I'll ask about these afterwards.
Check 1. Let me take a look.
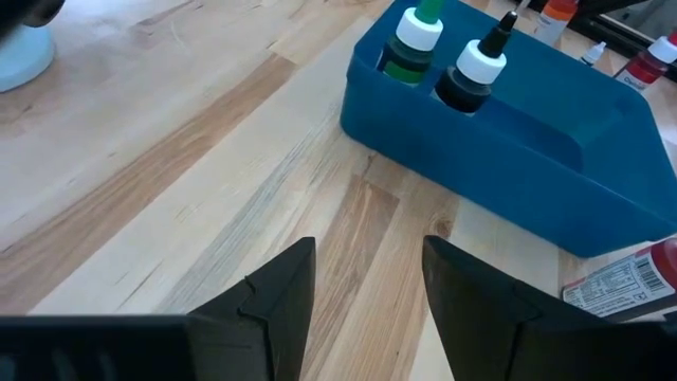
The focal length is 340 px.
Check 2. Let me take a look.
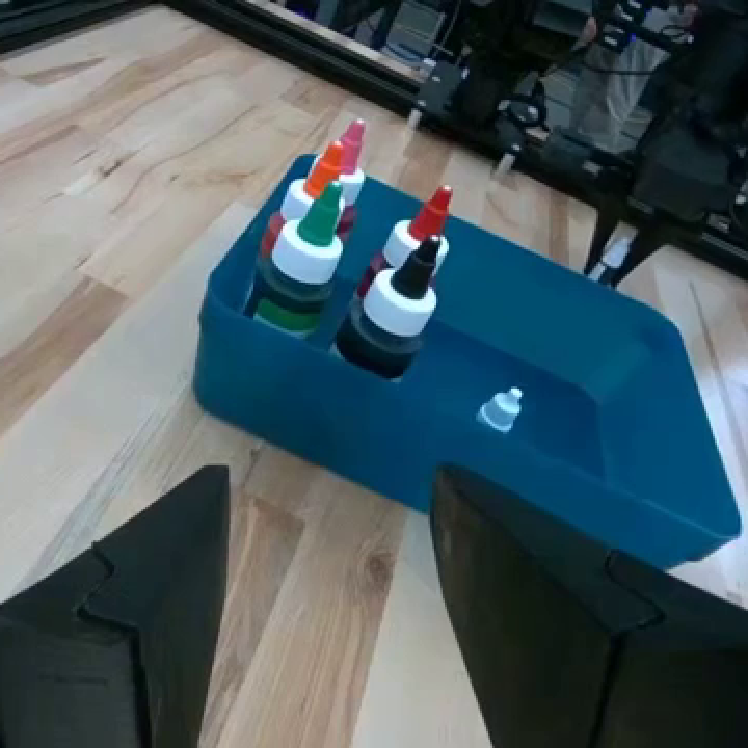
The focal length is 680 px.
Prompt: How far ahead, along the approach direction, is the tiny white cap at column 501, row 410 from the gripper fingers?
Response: About 21.2 cm, forward only.

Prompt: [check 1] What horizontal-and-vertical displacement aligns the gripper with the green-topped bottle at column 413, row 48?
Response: Just 3.5 cm to the right and 6.8 cm up.

